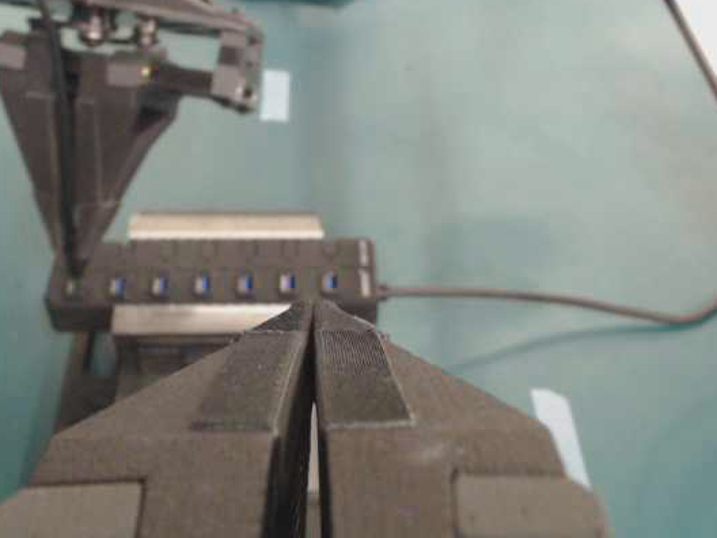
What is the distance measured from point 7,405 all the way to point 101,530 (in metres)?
0.405

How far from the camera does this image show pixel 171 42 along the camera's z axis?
0.671m

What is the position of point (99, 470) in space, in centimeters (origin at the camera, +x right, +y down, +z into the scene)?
(-2.3, 1.8, 7.8)

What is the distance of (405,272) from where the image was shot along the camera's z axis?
1.696 ft

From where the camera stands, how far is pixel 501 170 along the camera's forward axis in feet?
1.920

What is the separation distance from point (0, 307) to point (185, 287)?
131 millimetres

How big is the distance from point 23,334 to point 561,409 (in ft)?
0.965

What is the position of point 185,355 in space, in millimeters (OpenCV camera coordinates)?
(-82, 41, 410)

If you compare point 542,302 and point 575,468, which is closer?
point 575,468

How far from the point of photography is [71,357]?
451 mm

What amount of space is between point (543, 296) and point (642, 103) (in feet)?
0.787

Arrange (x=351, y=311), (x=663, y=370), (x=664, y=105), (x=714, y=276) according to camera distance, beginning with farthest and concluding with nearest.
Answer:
1. (x=664, y=105)
2. (x=714, y=276)
3. (x=663, y=370)
4. (x=351, y=311)

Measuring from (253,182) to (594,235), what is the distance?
0.723ft

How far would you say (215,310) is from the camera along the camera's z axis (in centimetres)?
41.7

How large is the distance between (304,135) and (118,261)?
205 millimetres

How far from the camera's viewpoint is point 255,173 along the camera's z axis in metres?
0.572

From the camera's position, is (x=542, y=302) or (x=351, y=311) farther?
(x=542, y=302)

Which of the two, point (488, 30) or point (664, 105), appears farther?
point (488, 30)

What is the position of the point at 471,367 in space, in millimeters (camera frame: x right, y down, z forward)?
(62, 53, 470)

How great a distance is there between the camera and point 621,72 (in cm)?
66.9

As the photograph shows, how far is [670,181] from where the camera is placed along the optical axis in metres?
0.586

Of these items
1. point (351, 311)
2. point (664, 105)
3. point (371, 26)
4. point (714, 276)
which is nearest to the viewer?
point (351, 311)

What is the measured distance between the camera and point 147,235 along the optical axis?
1.480 ft
